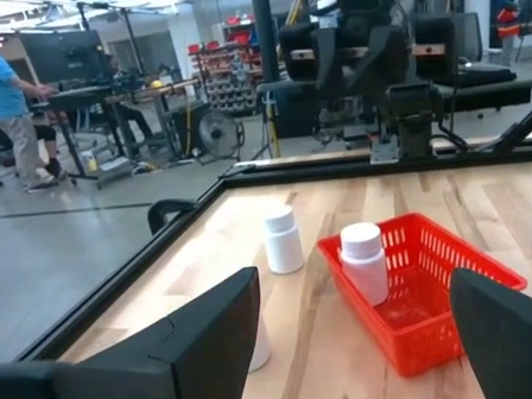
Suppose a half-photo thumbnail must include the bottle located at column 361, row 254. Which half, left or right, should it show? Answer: Right.
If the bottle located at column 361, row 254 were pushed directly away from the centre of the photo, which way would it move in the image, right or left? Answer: Right.
